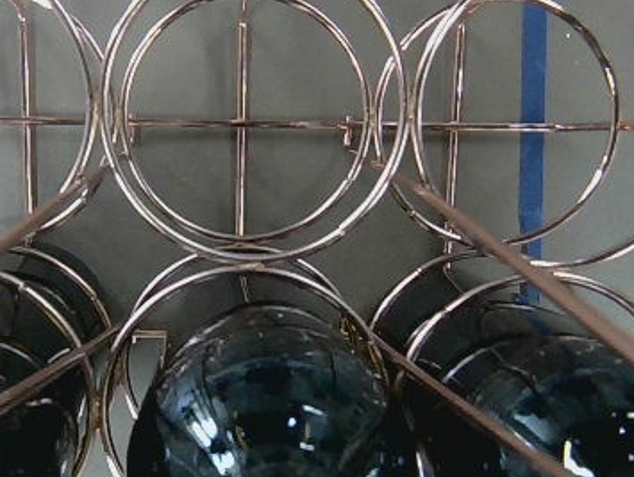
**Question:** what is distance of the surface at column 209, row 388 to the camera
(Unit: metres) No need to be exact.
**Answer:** 0.18

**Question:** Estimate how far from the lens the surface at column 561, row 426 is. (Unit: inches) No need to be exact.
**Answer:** 7

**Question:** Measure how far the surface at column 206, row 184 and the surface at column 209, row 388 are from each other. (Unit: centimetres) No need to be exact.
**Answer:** 17

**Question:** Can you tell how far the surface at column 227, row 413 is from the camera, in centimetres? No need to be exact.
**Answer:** 18

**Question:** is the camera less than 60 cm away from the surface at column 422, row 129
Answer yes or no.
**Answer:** yes

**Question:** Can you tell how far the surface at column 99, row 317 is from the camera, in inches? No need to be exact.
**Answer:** 13

